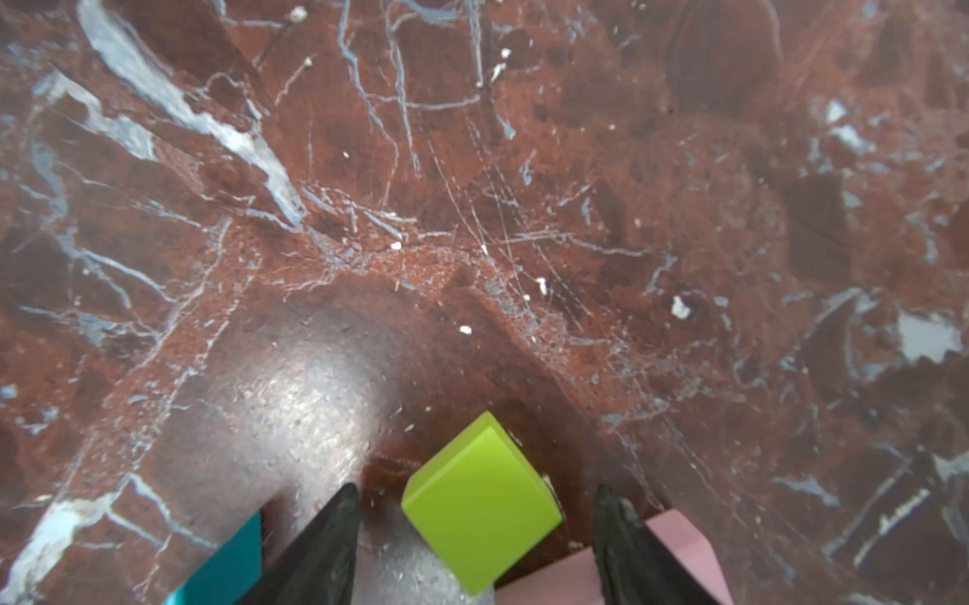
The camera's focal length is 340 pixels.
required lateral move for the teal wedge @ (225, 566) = left
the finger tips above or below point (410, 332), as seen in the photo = below
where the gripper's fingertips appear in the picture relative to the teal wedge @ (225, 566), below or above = above
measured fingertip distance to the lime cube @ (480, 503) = 0.8 cm
